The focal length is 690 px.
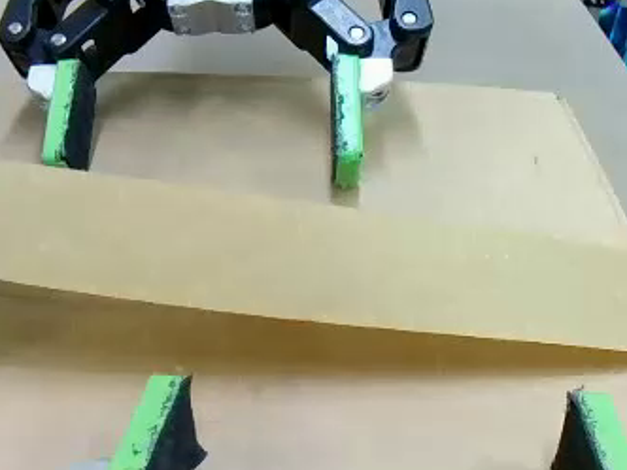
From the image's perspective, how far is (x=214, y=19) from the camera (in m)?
0.23

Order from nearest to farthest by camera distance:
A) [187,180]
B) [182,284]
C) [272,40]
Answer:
[182,284] → [187,180] → [272,40]

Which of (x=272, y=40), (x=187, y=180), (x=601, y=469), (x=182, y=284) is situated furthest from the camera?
(x=272, y=40)

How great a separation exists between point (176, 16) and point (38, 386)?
13.5 cm

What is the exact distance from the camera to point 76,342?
0.17 m

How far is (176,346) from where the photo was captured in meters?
0.17

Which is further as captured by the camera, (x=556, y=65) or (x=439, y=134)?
(x=556, y=65)

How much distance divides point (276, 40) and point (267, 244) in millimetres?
357

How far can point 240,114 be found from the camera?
248mm

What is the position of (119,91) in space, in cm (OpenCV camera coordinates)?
(-7.6, -5.6, 25.6)

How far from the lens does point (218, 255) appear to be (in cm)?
17.7

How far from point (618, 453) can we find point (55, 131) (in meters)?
0.18

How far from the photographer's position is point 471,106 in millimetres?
256

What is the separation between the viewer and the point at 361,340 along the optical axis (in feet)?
0.57

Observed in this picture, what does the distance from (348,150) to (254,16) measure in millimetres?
67

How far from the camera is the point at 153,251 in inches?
6.83

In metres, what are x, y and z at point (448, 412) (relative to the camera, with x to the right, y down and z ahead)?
(0.032, 0.043, 0.158)

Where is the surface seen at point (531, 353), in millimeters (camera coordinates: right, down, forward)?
(57, 31, 170)

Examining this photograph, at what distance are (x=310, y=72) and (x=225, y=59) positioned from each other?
2.54 inches

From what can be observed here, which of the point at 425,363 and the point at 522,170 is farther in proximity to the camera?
the point at 522,170

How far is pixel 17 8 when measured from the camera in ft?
0.69

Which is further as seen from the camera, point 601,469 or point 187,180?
point 187,180

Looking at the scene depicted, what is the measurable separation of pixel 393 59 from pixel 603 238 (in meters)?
0.09
